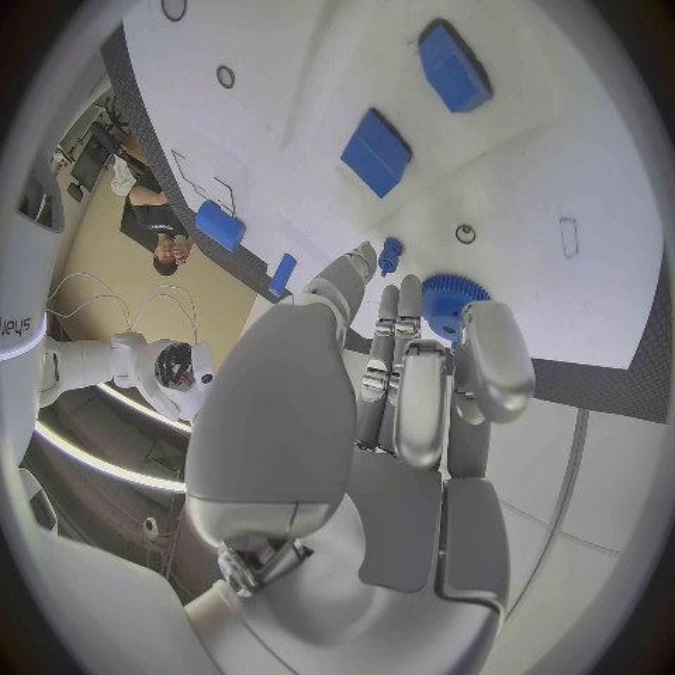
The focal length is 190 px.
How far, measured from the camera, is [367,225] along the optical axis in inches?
4.73

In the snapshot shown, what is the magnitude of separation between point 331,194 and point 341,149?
31 mm

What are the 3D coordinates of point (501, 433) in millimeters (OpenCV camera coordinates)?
(676, 320, 599)

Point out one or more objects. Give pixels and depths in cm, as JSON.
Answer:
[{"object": "small blue peg", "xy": [390, 253], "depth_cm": 12.1}, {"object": "blue toothed wheel", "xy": [453, 301], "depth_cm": 11.9}]

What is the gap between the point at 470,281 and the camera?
10.8 centimetres

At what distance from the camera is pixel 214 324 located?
1.231m

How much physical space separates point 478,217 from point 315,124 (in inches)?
3.51

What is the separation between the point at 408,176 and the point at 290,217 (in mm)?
113

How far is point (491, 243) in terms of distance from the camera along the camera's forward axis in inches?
3.14

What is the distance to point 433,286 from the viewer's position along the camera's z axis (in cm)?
12.6

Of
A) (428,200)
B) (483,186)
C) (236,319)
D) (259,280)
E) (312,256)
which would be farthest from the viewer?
(236,319)

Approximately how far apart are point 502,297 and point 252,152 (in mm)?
192

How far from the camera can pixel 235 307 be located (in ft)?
4.213

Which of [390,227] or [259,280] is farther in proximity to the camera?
[259,280]

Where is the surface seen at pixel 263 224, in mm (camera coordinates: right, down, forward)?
(-85, -101, 185)

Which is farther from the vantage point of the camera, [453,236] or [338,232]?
[338,232]

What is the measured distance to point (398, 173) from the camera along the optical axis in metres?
0.060

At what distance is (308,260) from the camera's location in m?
0.189
